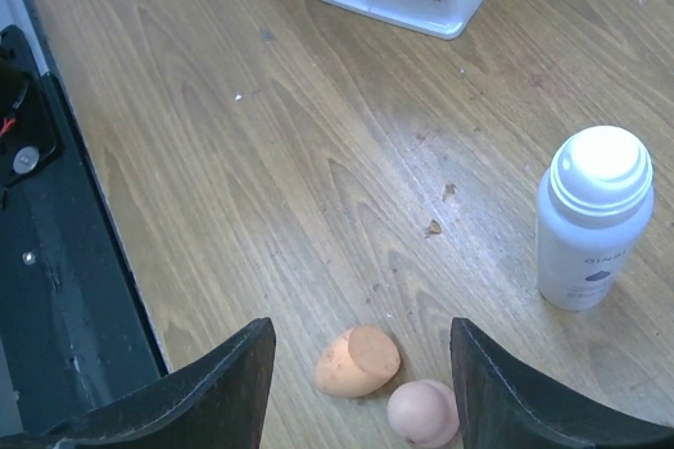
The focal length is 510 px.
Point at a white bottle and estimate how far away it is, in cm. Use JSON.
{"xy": [596, 194], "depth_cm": 16.7}
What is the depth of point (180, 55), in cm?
45.9
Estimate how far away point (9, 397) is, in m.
0.403
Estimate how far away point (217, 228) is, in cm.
39.2
